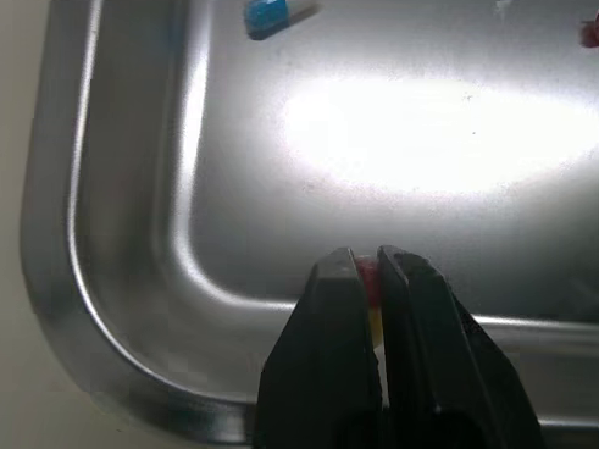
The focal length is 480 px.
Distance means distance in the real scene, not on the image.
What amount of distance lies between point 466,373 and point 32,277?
0.296ft

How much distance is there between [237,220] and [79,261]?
0.040 m

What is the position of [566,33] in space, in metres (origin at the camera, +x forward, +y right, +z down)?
(0.131, 0.076, -0.054)

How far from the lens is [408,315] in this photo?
0.072 meters

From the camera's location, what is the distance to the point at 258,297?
0.127m

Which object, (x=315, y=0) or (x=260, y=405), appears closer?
(x=260, y=405)

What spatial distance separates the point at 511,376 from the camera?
6.4 cm

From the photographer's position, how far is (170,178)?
0.132 m

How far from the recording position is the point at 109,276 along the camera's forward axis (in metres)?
0.111

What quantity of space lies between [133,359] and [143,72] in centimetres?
7.1

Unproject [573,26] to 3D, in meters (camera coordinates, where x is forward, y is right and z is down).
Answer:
(0.132, 0.079, -0.057)

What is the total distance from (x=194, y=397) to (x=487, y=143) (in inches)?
3.79

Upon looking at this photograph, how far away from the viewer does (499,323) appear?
0.401 ft

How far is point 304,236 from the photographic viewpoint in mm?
129

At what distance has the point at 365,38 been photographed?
0.134 m

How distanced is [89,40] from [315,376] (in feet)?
0.300

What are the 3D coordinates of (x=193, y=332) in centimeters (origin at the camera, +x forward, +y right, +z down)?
(11.7, -2.5, 2.6)

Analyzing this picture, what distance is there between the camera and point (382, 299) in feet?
0.306

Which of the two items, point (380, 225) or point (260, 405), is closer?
point (260, 405)
